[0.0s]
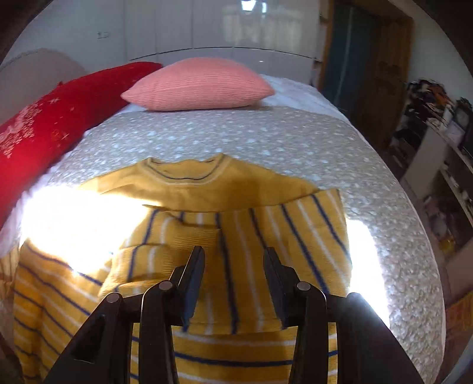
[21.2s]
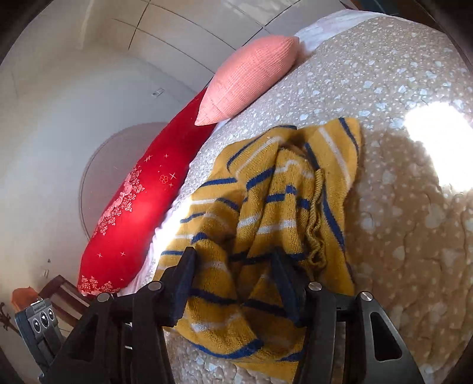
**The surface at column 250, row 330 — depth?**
Approx. 8.4cm

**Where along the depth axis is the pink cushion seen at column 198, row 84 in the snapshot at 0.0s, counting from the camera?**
Approx. 38.4cm

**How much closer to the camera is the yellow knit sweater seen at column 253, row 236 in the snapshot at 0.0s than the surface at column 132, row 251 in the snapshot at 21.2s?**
40.7cm

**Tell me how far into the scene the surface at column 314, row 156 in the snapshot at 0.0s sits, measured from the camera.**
Approx. 33.0cm

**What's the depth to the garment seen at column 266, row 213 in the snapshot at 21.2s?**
Approx. 11.6cm

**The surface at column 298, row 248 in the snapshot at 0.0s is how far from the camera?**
Approx. 18.3cm

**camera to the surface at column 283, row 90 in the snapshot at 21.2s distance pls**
Approx. 34.0cm

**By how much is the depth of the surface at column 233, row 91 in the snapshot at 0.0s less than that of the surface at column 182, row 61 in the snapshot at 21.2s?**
129.8cm

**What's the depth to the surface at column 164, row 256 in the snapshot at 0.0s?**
Approx. 16.4cm

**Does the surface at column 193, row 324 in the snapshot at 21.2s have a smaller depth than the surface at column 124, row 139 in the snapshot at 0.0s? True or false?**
True

